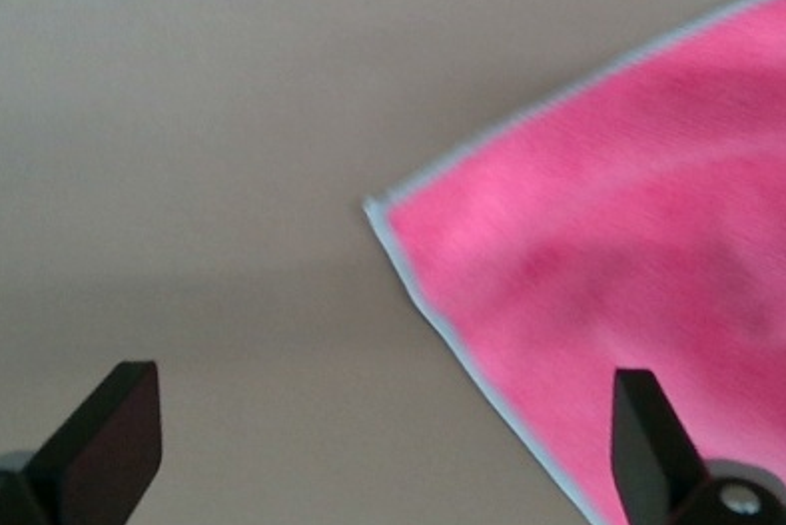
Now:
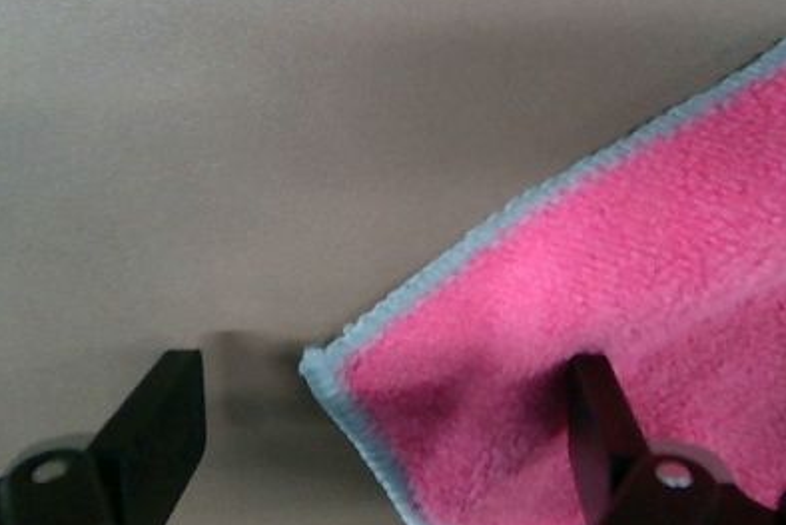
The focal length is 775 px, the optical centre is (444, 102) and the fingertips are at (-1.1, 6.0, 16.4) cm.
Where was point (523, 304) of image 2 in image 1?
[487, 186]
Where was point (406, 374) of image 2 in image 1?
[421, 219]
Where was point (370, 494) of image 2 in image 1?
[396, 286]
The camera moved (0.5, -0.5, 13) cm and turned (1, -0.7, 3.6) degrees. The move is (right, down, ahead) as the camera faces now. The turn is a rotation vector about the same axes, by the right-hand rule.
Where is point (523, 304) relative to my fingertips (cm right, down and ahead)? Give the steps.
Same point in image 1: (487, 186)
Lens distortion: small
Without the rotation = (487, 186) rotated by (-1, 0.7, -3.6) degrees = (502, 197)
Parallax in y = 197 - 304 = -107 px
Pixels from centre = 197 - 102 = 95 px
Depth = (focal length * move down - pixels from centre * move ahead) / parallax = (775 * (-0.5) - 95 * 13) / (-107) = (-387.5 - 1235) / (-107) = -1622.5 / (-107) = 15.2 cm
Right of the camera = (x - centre x) * depth / focal length = (523 - 444) * 15.2 / 775 = 1.5 cm
Down from the camera = (y - centre y) * depth / focal length = (304 - 102) * 15.2 / 775 = 4.0 cm
From the fingertips = (right, down, depth) - fingertips = (1.5, 4.0, 15.2) - (-1.1, 6.0, 16.4) = (2.6, -2.0, -1.2) cm
Between the fingers? no
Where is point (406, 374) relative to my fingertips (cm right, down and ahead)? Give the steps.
Same point in image 1: (421, 219)
Lens distortion: small
Without the rotation = (421, 219) rotated by (-1, 0.7, -3.6) degrees = (438, 234)
Parallax in y = 234 - 374 = -140 px
Pixels from centre = 234 - 102 = 132 px
Depth = (focal length * move down - pixels from centre * move ahead) / parallax = (775 * (-0.5) - 132 * 13) / (-140) = (-387.5 - 1716) / (-140) = -2103.5 / (-140) = 15.0 cm
Right of the camera = (x - centre x) * depth / focal length = (406 - 444) * 15.0 / 775 = -0.7 cm
Down from the camera = (y - centre y) * depth / focal length = (374 - 102) * 15.0 / 775 = 5.3 cm
From the fingertips = (right, down, depth) - fingertips = (-0.7, 5.3, 15.0) - (-1.1, 6.0, 16.4) = (0.4, -0.7, -1.4) cm
Between the fingers? yes
